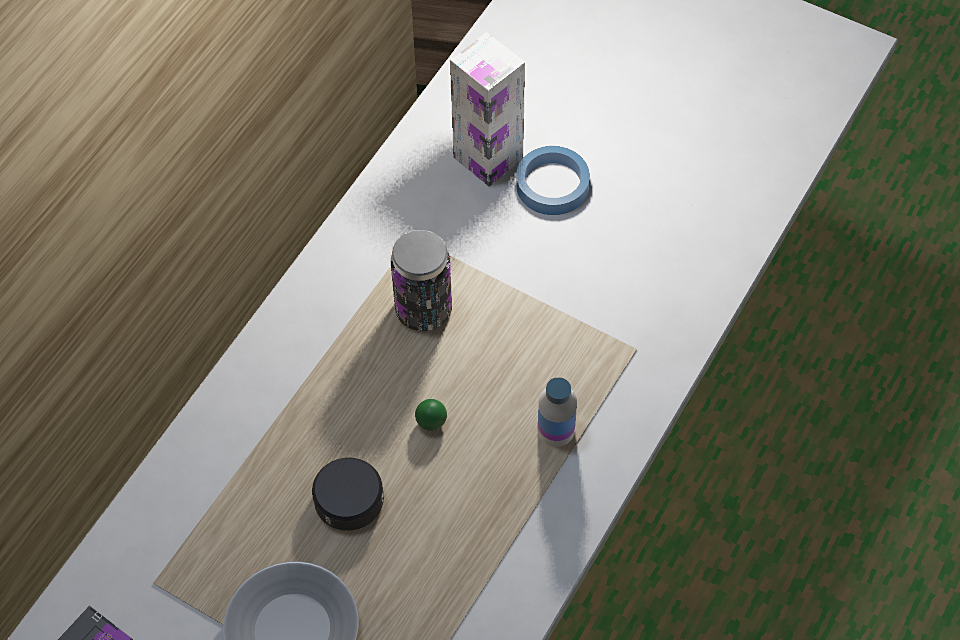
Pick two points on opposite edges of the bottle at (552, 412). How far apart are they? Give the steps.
True size ≈ 4.5 cm
Endpoints: (538, 412), (575, 412)
Size in pixels = 575 − 538 = 37 px
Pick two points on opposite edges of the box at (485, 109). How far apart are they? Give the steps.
True size ≈ 9.4 cm
Endpoints: (452, 109), (523, 109)
Size in pixels = 523 − 452 = 71 px
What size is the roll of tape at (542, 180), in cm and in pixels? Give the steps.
True size ≈ 9.8 cm
Endpoints: (516, 180), (589, 180)
Size in pixels = 589 − 516 = 73 px
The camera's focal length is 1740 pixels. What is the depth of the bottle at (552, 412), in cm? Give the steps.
Depth = focal length × true size ÷ size in pixels = 1740 × 4.5 ÷ 37 = 211.6 cm
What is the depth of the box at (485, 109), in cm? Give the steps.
Depth = focal length × true size ÷ size in pixels = 1740 × 9.4 ÷ 71 = 230.4 cm
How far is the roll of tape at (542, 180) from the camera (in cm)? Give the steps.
Depth = focal length × true size ÷ size in pixels = 1740 × 9.8 ÷ 73 = 233.6 cm
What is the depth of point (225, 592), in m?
2.06
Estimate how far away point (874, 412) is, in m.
3.16
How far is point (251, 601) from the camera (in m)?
2.04
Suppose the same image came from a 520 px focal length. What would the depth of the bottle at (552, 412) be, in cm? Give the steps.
Depth = focal length × true size ÷ size in pixels = 520 × 4.5 ÷ 37 = 63.2 cm
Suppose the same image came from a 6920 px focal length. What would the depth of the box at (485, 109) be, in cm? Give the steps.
Depth = focal length × true size ÷ size in pixels = 6920 × 9.4 ÷ 71 = 916.2 cm
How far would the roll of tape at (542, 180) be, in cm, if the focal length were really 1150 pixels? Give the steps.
Depth = focal length × true size ÷ size in pixels = 1150 × 9.8 ÷ 73 = 154.4 cm
